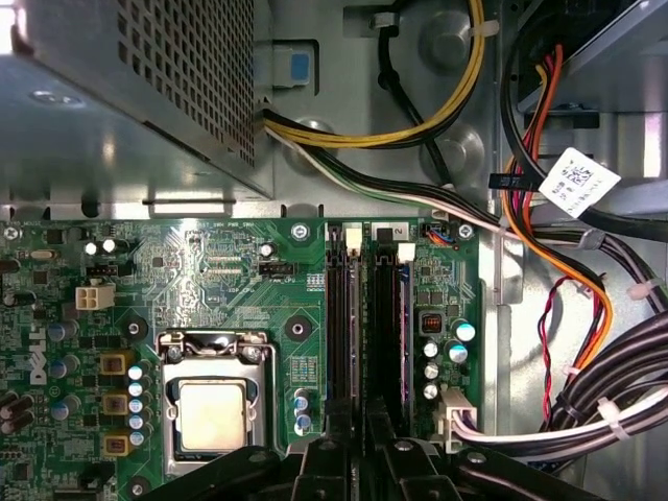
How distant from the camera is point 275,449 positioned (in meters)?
0.18

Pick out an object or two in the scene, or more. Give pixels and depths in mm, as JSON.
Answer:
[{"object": "ram", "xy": [355, 303], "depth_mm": 159}, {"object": "green board", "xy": [189, 271], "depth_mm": 186}, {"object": "CPU socket", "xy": [214, 412], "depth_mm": 181}]

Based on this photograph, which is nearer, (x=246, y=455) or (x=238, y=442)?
(x=246, y=455)

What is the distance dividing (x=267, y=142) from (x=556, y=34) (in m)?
0.11

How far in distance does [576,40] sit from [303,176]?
11.4 cm

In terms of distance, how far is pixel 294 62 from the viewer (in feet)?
0.63

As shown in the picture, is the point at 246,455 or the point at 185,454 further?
the point at 185,454

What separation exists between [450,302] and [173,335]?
0.404 feet

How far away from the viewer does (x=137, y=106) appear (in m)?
0.07

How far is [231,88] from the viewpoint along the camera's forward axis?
0.12 metres

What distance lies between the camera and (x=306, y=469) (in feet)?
0.33

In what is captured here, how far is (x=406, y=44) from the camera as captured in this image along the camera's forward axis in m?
0.19

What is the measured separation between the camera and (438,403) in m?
0.17

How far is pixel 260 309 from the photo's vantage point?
0.18 meters

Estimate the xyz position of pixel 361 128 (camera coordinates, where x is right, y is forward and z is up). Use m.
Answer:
(0.014, 0.191, 0.058)

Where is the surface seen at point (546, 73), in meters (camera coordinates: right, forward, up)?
(0.075, 0.144, 0.064)

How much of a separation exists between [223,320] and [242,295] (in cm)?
1.4

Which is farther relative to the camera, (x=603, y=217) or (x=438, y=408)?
(x=438, y=408)
